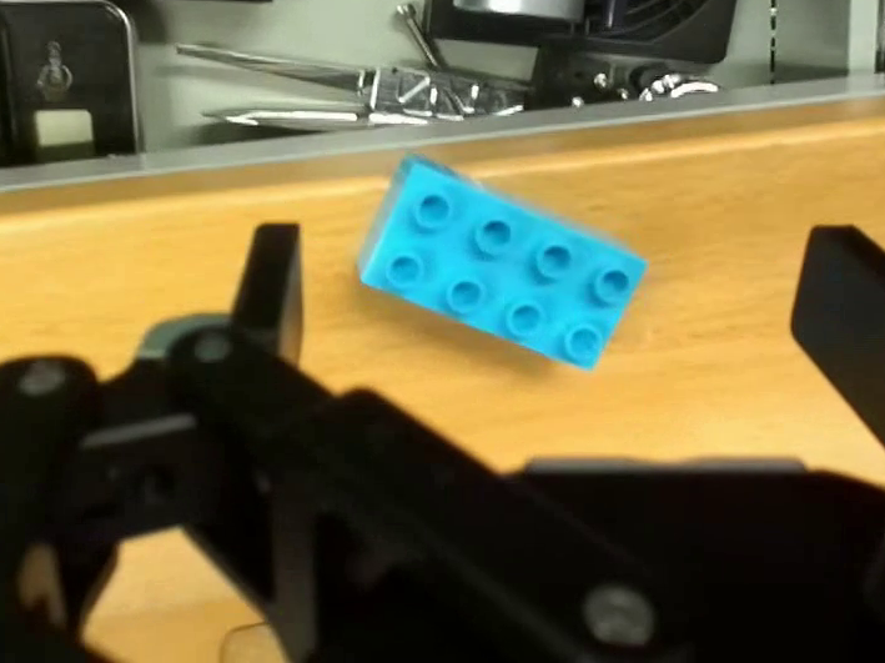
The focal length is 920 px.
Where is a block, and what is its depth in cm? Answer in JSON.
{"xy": [502, 265], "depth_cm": 22.3}
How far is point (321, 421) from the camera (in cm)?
9.4
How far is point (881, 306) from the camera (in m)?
0.135
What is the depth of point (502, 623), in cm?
7.1
